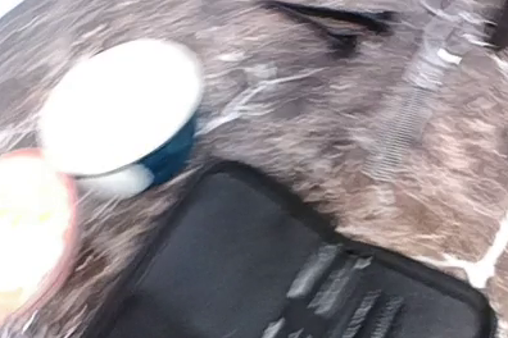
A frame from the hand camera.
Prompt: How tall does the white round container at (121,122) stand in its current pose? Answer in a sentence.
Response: Its top is 63 mm up.

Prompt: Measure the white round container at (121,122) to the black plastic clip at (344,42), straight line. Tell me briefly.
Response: Around 208 mm.

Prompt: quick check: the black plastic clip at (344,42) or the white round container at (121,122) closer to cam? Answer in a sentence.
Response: The white round container is in front.

